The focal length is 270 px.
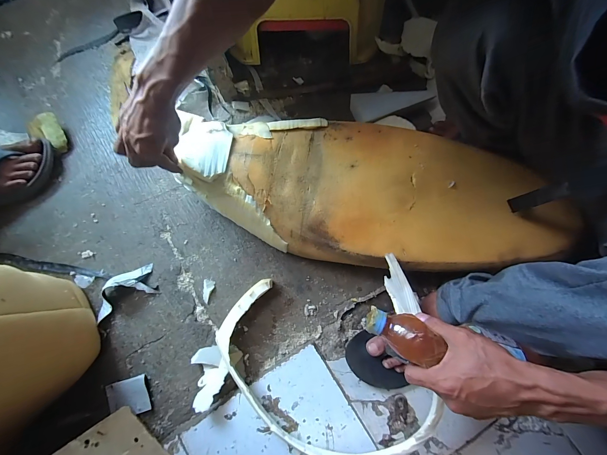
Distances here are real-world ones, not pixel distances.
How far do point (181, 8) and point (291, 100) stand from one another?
37.9cm

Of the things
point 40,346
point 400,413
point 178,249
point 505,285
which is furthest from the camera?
point 178,249

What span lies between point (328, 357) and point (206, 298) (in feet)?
0.898

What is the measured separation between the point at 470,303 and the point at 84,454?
0.615 m

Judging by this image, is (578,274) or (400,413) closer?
(578,274)

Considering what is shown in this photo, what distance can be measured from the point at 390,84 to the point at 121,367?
0.856m

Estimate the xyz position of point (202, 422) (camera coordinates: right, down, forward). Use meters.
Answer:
(-0.188, 0.364, 0.499)

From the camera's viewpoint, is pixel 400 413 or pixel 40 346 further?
pixel 400 413

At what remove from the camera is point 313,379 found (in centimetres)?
51.1

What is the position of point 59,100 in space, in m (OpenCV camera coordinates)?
(-0.597, -0.310, 0.654)

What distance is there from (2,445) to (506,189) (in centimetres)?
97.6

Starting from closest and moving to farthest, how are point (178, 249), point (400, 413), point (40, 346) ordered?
point (40, 346) → point (400, 413) → point (178, 249)

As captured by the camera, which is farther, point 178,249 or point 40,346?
point 178,249

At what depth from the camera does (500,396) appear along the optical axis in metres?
0.277

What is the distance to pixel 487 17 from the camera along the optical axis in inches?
9.81

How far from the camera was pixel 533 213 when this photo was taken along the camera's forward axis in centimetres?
47.0

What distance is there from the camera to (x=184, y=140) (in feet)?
1.584

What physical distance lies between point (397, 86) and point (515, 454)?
0.780 metres

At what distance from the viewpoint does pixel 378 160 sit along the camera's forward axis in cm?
51.4

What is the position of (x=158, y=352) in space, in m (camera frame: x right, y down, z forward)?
(-0.289, 0.249, 0.535)

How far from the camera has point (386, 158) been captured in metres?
0.513

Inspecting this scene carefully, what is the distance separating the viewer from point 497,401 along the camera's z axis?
279 millimetres

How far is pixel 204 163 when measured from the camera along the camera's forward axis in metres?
0.483
